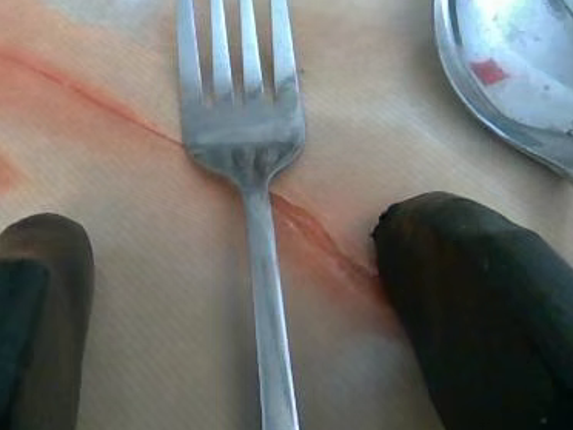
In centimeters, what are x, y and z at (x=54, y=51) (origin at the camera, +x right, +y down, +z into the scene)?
(-5.1, -3.6, 13.0)

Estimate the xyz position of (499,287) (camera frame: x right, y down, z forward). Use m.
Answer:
(0.024, 0.008, 0.073)

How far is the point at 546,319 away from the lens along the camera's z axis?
0.067 metres

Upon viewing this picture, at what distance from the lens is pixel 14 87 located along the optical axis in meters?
0.124

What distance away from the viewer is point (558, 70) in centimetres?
12.7

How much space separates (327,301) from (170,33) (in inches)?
2.74

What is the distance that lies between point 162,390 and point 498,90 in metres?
0.085

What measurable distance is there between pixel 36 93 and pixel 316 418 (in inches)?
3.36

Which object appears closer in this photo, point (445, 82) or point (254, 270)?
point (254, 270)

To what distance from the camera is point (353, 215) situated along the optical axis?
0.112 m

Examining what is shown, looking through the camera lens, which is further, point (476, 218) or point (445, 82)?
point (445, 82)

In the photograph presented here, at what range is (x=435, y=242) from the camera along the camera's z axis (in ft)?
0.296

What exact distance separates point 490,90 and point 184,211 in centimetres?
6.3

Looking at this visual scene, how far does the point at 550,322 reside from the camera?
6.7 cm

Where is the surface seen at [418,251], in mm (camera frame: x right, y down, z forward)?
(19, 6, 95)

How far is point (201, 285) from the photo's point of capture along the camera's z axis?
3.97 inches

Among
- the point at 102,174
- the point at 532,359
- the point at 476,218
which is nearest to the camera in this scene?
the point at 532,359

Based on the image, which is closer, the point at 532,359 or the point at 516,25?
the point at 532,359

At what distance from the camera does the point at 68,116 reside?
0.120 m

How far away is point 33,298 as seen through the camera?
0.065 meters

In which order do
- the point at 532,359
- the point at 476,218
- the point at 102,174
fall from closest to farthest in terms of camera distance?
the point at 532,359 → the point at 476,218 → the point at 102,174

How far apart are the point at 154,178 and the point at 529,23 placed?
0.263ft

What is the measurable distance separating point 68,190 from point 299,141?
0.143ft
